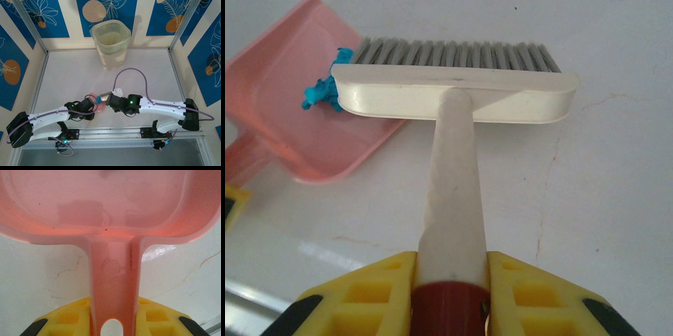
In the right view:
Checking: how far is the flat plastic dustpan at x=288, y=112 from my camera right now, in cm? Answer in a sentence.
From the viewpoint of this photo, the flat plastic dustpan at x=288, y=112 is 24.7 cm away.
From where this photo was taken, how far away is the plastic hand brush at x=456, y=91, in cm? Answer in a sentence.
From the viewpoint of this photo, the plastic hand brush at x=456, y=91 is 15.7 cm away.
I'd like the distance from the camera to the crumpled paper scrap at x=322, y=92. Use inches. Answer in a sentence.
In this image, the depth of the crumpled paper scrap at x=322, y=92 is roughly 8.8 in.
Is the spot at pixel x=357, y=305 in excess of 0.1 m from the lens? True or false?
False.
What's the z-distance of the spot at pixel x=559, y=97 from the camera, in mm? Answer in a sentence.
The estimated depth of the spot at pixel x=559, y=97 from the camera is 163 mm.
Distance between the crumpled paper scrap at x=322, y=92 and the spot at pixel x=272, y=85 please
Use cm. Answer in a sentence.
As the crow flies, the crumpled paper scrap at x=322, y=92 to the spot at pixel x=272, y=85 is 6.7 cm.
